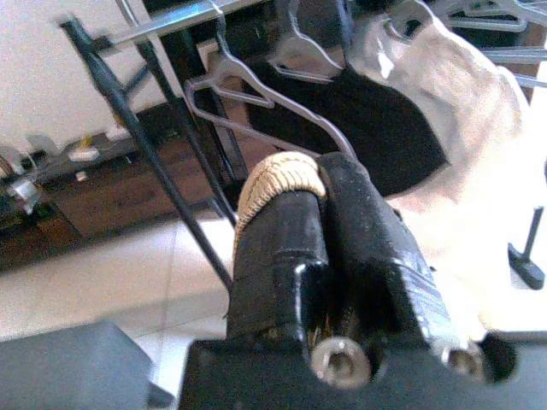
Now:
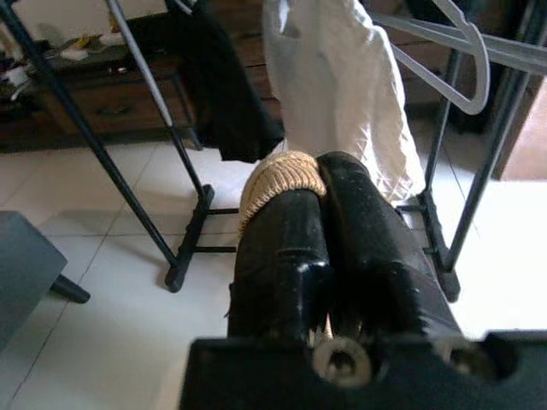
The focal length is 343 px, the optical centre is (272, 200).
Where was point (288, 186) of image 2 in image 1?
moved
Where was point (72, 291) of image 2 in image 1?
[163, 396]
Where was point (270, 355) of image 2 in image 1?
on the gripper
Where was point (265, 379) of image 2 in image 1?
on the gripper
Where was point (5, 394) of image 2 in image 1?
out of view
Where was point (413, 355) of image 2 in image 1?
on the gripper
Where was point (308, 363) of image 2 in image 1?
on the gripper
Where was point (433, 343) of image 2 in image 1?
on the gripper
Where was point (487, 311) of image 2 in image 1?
out of view
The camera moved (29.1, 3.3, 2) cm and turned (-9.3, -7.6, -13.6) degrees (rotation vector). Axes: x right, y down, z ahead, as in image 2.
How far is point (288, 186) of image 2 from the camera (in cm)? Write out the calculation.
Same point in image 1: it moved, so can't triangulate
Depth by eye ≈ 7.0 cm
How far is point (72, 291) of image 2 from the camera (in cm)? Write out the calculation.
Same point in image 1: (163, 396)
Lens distortion: small
Without the rotation = (163, 396) rotated by (9.3, 7.6, 13.6) degrees = (185, 301)
Disparity in x = 185 − 72 = 113 px
Pixels from centre = 185 − 272 = -87 px
Depth = (focal length × move right − pixels from centre × move ahead) ÷ disparity = (343 × 29.1 − (-87) × 2) ÷ 113 = (9981.3 − (-174)) ÷ 113 = 10155.3 ÷ 113 = 89.9 cm
